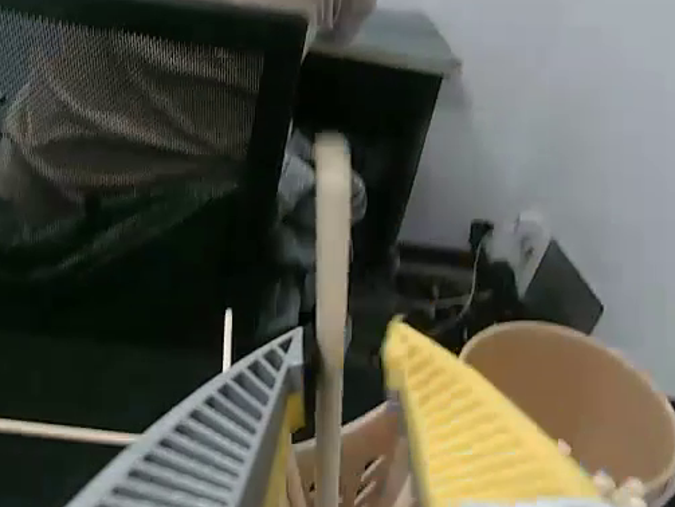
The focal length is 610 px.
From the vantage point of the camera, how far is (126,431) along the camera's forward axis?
383 millimetres

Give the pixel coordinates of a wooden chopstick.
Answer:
[332, 255]

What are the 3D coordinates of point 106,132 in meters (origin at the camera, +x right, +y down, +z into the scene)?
(-0.218, -0.115, 0.580)

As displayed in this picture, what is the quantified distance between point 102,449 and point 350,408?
0.160m

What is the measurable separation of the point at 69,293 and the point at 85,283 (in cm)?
2.3

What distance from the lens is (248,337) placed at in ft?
2.434

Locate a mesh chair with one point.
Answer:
[112, 120]

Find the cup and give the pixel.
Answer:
(580, 403)

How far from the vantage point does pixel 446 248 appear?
173.4 centimetres

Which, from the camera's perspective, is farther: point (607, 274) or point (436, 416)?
point (607, 274)

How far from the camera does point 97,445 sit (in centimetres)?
37.0

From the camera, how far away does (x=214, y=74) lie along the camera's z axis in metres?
0.533

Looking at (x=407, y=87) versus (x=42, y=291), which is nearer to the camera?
(x=42, y=291)

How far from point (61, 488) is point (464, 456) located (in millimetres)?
323

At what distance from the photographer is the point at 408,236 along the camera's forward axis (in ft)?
5.599

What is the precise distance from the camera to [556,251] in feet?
4.603

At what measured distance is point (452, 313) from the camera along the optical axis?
5.570ft

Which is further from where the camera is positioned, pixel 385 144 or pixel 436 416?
pixel 385 144

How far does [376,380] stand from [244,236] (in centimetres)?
26.1

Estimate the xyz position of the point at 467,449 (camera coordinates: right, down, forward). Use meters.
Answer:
(0.019, 0.029, 0.090)
